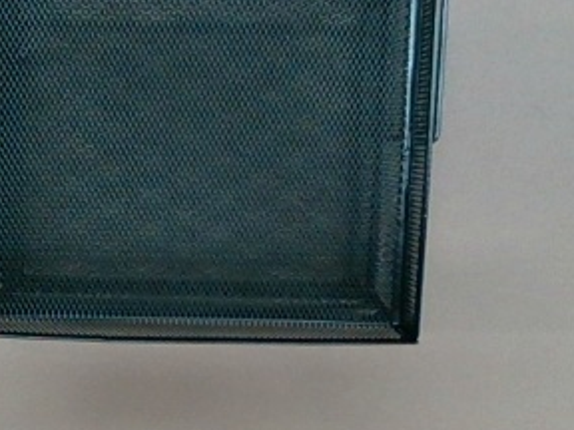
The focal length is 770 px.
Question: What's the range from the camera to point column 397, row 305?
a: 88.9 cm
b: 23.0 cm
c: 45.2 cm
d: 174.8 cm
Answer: c: 45.2 cm

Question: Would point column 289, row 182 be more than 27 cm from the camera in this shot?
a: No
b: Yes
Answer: b: Yes

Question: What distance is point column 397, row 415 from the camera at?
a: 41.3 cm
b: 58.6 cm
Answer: b: 58.6 cm

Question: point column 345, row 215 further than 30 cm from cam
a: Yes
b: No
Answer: a: Yes

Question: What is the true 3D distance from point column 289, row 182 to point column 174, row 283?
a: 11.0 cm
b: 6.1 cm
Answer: a: 11.0 cm

